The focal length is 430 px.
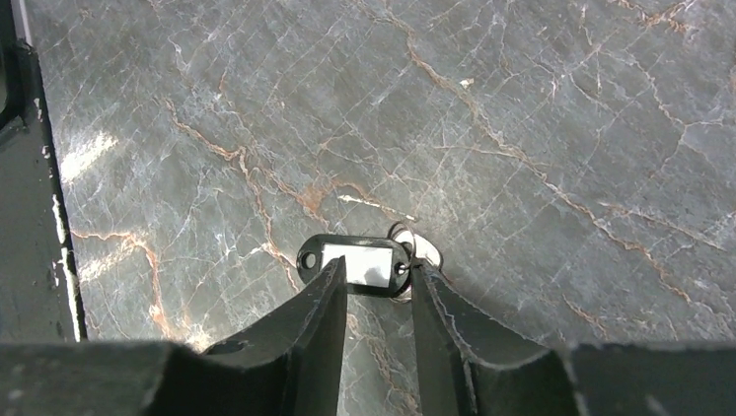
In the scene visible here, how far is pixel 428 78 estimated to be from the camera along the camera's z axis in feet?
0.558

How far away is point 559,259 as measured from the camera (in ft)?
0.454

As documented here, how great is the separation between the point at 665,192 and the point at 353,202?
108 millimetres

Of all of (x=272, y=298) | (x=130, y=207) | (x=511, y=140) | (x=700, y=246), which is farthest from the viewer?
(x=130, y=207)

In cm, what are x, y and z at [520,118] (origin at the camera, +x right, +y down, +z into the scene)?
(5.5, -3.2, 15.3)

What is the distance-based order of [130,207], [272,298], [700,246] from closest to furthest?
1. [700,246]
2. [272,298]
3. [130,207]

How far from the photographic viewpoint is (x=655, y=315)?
12.5 cm

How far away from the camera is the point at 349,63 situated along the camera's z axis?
0.186 meters

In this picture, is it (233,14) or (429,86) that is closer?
(429,86)

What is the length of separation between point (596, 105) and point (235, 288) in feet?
0.515

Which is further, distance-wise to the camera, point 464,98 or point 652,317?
point 464,98

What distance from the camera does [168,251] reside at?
0.662ft

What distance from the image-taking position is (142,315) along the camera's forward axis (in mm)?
200

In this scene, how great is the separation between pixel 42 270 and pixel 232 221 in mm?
123

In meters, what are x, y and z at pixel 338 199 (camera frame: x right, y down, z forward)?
(-0.012, -0.003, 0.174)

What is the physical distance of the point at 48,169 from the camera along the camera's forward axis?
24.6 centimetres

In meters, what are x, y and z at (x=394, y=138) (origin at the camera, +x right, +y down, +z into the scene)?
(0.011, -0.028, 0.170)

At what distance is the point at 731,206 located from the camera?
0.406 ft

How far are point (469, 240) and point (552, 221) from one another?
0.029 metres

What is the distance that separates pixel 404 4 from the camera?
0.182 metres

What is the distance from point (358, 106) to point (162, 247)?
11.4 cm

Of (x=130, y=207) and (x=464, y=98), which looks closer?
(x=464, y=98)

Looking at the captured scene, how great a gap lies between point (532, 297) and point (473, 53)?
0.310ft
